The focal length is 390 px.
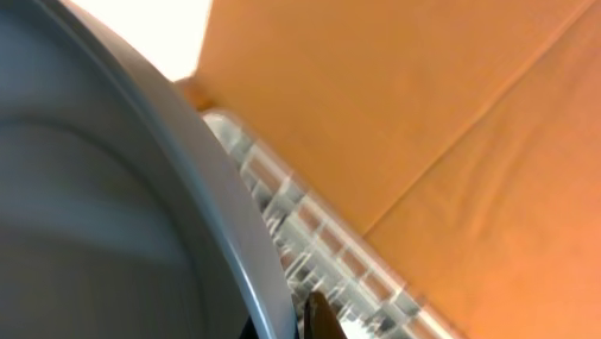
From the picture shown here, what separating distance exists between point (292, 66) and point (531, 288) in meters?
0.430

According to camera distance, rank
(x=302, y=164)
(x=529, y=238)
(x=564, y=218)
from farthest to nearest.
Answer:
(x=302, y=164) > (x=529, y=238) > (x=564, y=218)

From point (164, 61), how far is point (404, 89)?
370mm

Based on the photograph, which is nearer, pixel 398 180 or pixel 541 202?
pixel 541 202

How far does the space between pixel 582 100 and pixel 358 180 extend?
11.14 inches

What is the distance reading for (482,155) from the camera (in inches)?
17.61

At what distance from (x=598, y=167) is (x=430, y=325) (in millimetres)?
238

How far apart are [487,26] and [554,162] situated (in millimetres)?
157

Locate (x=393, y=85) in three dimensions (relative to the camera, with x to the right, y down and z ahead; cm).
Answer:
(11.3, -10.3, 47.6)

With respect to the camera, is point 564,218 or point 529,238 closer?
point 564,218

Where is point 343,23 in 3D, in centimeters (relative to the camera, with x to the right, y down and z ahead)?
(5.3, -17.9, 48.1)

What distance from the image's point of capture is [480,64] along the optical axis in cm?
40.8

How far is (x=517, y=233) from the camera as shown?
46.3cm

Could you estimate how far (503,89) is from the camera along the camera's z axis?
40.5cm

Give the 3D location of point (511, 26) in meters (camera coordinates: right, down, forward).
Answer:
(0.203, -0.137, 0.377)

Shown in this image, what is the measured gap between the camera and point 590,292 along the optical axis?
17.37 inches

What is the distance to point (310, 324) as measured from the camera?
0.073m

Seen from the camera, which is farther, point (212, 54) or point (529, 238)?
point (212, 54)

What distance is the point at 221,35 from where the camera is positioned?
0.610 meters

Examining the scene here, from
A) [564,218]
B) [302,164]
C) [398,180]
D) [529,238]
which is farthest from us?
[302,164]

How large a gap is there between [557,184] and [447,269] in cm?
19.1

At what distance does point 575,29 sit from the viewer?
1.146 ft

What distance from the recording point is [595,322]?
454 mm
